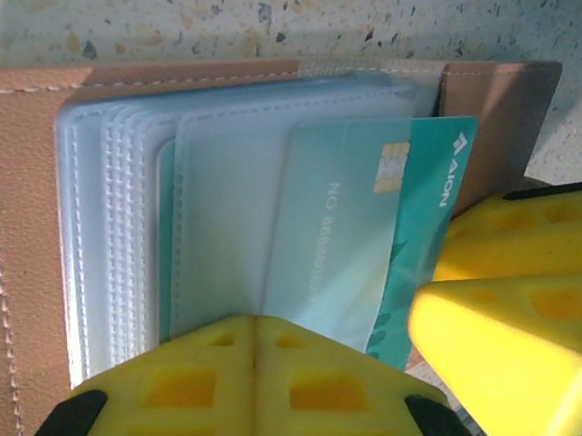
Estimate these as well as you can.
In the image from the wrist camera, what shift lines the gripper up on the card holder at (4, 242)? Roughly is fine.
4 cm to the left and 3 cm up in the tool frame.
How much left-right adjustment before the fingers are lined up with the teal credit card at (382, 230)? Roughly is fine.
Something like 3 cm to the right.
Should the arm shift up or down, in the image from its camera, to be aimed at the teal credit card at (382, 230)?
Nudge it up.
How deep is the teal credit card at (382, 230) relative to the fingertips, in the gripper's pointing direction? Roughly is fine.
About 2 cm, forward only.
